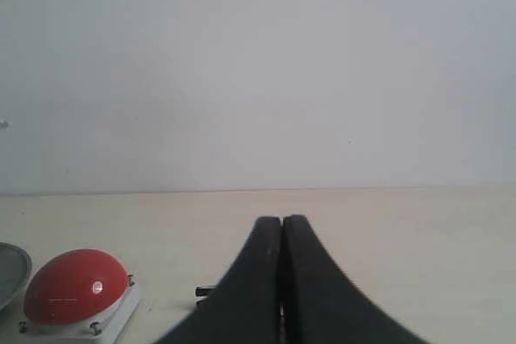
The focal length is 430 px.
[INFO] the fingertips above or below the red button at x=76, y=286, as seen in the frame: above
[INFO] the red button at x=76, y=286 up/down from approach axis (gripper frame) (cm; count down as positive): 20
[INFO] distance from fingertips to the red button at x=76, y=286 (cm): 35
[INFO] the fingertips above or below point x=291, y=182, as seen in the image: below
